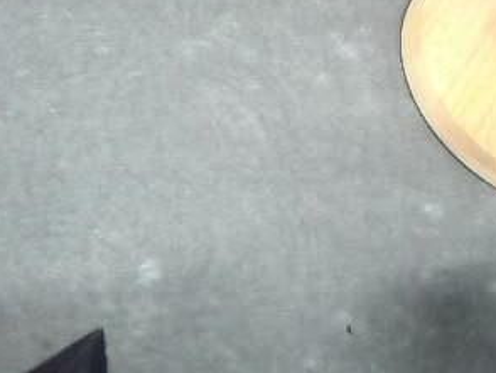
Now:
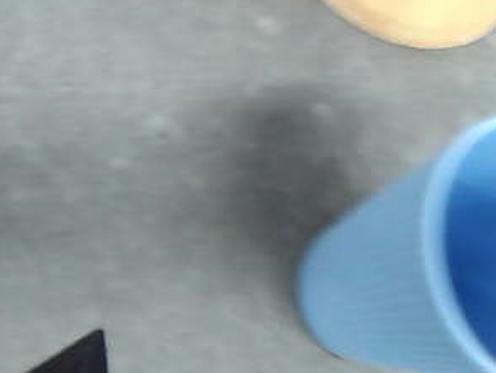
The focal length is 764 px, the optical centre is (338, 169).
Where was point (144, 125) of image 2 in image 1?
[331, 323]
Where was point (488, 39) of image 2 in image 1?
out of view
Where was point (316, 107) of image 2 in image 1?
[492, 285]
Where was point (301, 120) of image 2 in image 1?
[479, 301]
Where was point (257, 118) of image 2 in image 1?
[436, 304]
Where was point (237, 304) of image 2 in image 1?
out of view
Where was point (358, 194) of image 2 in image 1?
out of view
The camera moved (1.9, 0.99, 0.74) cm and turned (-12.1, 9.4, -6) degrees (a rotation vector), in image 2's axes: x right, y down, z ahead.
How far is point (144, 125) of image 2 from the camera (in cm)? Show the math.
Match in image 1: (331, 323)
Lens distortion: small
With the camera's turn undone = (331, 323) rotated by (12.1, -9.4, 6) degrees = (198, 153)
Disparity in x = 198 − 144 = 54 px
Pixels from centre = 198 − 338 = -140 px
Depth = (focal length × move right − pixels from centre × move ahead) / disparity = (764 × 1.9 − (-140) × 0.74) / 54 = (1451.6 − (-103.6)) / 54 = 1555.2 / 54 = 28.8 cm
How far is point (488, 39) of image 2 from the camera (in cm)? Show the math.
Match in image 1: out of view, so can't triangulate
Depth ≈ 39.2 cm
